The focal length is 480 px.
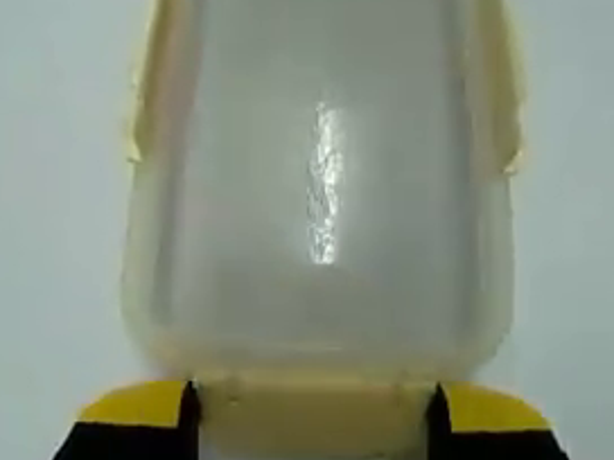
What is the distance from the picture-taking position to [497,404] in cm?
9.3

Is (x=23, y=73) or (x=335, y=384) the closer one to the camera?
(x=335, y=384)

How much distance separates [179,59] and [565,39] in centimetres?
15.6

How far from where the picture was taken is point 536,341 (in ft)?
0.48

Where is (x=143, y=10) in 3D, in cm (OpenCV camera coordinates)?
(-6.5, -8.4, 16.4)

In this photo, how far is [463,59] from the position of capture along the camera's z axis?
160mm

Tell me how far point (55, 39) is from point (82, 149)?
0.05 metres

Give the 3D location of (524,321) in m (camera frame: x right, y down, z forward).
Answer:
(0.072, 0.033, 0.148)

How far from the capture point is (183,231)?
0.15 meters

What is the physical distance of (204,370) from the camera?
13.8 centimetres

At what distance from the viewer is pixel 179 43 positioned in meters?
0.16

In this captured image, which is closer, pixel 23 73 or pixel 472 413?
pixel 472 413

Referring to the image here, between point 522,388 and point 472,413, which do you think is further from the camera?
point 522,388

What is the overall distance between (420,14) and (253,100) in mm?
72

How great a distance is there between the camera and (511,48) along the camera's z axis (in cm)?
16.3

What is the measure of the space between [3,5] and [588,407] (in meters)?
0.29

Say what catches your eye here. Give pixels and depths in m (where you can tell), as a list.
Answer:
- clear plastic food container [321,147]
- end latch [314,409]: 0.119 m

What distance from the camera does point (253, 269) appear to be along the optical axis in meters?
0.15
